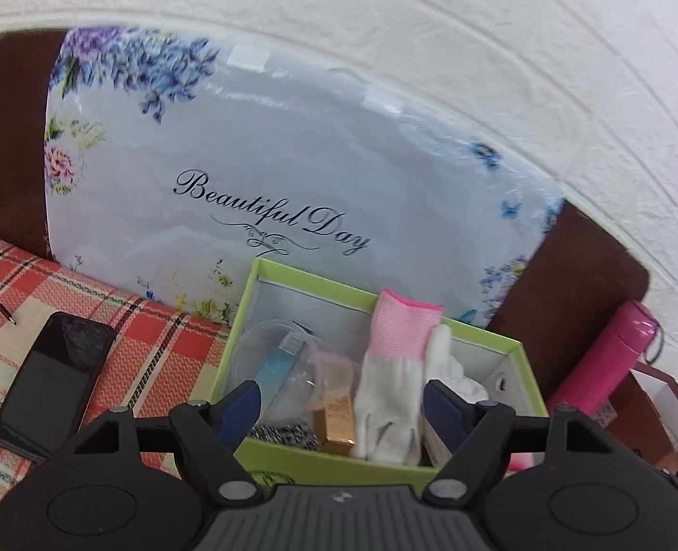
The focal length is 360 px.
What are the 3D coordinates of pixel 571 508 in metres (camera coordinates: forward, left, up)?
(0.043, -0.042, -0.041)

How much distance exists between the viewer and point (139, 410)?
0.232 metres

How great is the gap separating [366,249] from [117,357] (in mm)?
239

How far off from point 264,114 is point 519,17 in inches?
9.07

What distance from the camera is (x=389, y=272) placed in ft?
1.049

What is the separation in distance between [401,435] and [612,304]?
1.022 feet

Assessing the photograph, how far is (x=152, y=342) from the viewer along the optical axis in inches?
11.40

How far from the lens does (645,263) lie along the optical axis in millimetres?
333

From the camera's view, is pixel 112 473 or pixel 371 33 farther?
pixel 371 33

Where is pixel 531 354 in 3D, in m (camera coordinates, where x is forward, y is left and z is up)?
(0.379, -0.233, -0.093)

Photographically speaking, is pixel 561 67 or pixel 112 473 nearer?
pixel 112 473

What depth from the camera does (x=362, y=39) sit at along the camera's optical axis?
0.775ft

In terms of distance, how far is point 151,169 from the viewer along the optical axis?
26.7cm

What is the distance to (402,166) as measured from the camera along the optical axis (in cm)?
27.0

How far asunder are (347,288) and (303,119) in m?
0.145

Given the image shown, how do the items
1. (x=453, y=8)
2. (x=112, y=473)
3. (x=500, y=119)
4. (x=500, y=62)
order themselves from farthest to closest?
(x=500, y=119) > (x=500, y=62) > (x=453, y=8) > (x=112, y=473)

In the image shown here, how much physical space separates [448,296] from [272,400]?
191 mm

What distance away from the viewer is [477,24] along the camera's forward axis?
22.2 cm

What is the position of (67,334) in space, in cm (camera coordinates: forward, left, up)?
(24.7, 24.1, -4.7)

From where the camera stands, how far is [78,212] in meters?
0.284

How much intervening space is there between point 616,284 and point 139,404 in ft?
1.637

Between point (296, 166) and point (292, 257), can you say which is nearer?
point (296, 166)

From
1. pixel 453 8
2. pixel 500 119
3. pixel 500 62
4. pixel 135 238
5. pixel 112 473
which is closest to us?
pixel 112 473
